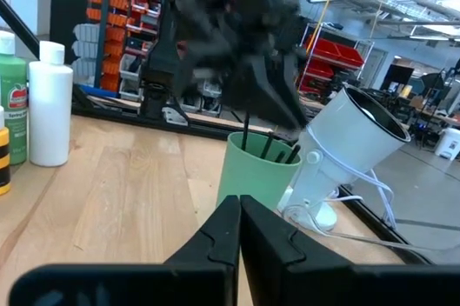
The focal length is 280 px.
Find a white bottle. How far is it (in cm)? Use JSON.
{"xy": [50, 75], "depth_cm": 34.4}
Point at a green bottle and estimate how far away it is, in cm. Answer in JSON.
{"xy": [1, 68], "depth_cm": 31.9}
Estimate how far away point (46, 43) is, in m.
0.343
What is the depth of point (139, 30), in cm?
207.1
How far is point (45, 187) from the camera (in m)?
0.354
